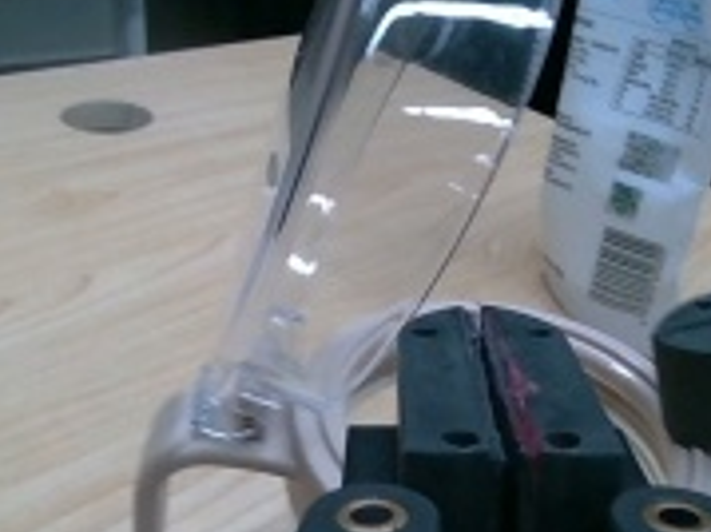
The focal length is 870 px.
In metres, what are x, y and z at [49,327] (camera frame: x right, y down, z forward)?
(-0.113, 0.023, 0.322)

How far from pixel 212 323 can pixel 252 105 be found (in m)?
0.23

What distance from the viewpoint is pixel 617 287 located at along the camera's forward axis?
13.18 inches

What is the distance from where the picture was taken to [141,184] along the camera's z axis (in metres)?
0.43

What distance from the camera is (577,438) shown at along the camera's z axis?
8.0 centimetres

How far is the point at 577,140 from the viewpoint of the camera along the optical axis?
0.34 m

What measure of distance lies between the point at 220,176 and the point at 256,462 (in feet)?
1.05

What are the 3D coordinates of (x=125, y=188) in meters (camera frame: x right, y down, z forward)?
(-0.111, -0.037, 0.425)

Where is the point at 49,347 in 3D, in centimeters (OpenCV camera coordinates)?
(-10.9, 3.0, 31.1)

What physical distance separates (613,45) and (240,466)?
246 mm

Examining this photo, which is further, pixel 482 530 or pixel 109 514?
pixel 109 514

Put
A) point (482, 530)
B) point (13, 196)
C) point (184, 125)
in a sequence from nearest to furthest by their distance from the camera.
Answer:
point (482, 530) < point (13, 196) < point (184, 125)

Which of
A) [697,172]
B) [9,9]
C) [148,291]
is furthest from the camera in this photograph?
[9,9]

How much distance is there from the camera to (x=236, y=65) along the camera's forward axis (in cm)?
59.9

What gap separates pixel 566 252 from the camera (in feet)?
1.15

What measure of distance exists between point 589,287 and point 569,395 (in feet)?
0.87

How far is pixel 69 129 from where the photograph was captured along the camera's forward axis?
47.9cm

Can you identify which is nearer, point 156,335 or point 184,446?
point 184,446

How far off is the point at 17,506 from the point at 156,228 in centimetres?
17.2

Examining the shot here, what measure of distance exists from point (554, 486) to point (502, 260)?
1.078 feet

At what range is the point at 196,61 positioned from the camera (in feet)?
1.95

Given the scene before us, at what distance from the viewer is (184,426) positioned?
0.15 metres

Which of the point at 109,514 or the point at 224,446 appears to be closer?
the point at 224,446
